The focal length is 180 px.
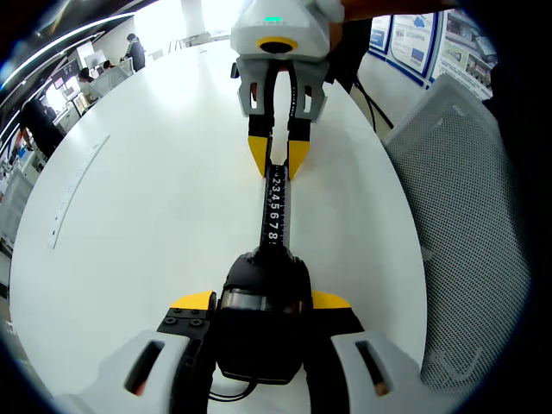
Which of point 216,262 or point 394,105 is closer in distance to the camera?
point 216,262

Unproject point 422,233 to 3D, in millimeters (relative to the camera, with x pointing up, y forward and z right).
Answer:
(-29, 175, 202)

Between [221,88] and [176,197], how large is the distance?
0.311 m

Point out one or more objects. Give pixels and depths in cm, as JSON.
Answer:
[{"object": "black tape measure case", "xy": [263, 337], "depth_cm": 6.0}]

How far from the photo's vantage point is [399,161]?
0.722ft

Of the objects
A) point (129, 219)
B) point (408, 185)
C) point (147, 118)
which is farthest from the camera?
point (147, 118)

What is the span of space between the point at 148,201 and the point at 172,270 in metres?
0.096

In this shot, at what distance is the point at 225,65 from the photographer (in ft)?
1.540

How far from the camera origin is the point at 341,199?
189 millimetres

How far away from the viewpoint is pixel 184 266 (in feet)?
0.498

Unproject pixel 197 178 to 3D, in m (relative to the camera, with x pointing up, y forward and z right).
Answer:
(0.038, 0.204, -0.084)

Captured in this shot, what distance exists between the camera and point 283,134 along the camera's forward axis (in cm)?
24.4

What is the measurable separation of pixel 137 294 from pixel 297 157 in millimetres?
219

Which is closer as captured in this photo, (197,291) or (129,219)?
(197,291)

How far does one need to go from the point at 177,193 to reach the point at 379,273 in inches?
9.26

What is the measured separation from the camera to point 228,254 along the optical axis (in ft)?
0.522

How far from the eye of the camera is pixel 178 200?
0.188 m

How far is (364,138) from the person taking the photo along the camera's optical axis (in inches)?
9.78
